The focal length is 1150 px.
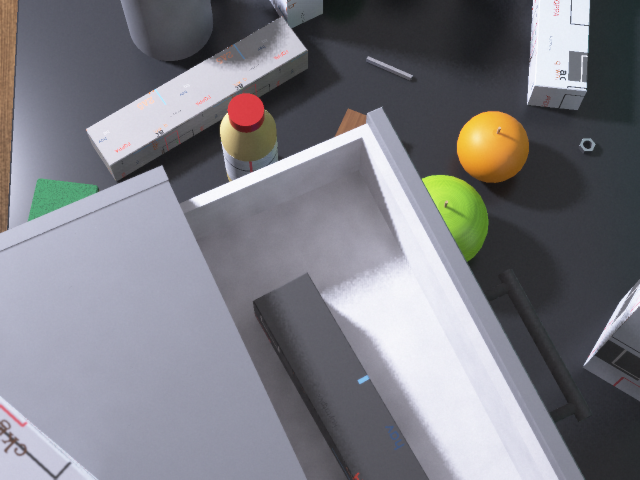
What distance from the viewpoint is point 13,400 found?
717 mm

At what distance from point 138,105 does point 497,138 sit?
1.070 ft

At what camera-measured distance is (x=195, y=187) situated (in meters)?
1.065

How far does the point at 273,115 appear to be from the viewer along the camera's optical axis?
109.1cm

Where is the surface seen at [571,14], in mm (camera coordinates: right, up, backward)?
(237, 212, -1085)

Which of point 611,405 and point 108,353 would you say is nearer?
point 108,353

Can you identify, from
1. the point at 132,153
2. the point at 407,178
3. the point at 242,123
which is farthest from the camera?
the point at 132,153

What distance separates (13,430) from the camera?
1.362 feet

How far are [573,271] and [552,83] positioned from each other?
174 millimetres

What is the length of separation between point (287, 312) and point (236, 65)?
354 millimetres

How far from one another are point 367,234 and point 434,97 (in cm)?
29.3

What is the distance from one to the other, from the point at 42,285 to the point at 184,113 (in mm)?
344

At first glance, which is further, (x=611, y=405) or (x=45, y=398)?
(x=611, y=405)

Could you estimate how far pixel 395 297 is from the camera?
832 mm

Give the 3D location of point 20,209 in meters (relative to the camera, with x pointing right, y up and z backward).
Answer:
(-0.274, 0.028, -1.056)

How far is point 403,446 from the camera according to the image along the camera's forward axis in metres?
0.758

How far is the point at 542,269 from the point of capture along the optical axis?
1.041 m

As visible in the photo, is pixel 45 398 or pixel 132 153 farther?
pixel 132 153

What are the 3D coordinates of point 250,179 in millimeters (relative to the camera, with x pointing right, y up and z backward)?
(-48, 42, -799)

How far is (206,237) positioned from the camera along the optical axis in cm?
84.6

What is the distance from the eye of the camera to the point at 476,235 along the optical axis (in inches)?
38.81

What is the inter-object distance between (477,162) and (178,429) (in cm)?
43.0

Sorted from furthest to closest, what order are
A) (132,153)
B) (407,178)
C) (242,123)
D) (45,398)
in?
(132,153), (242,123), (407,178), (45,398)
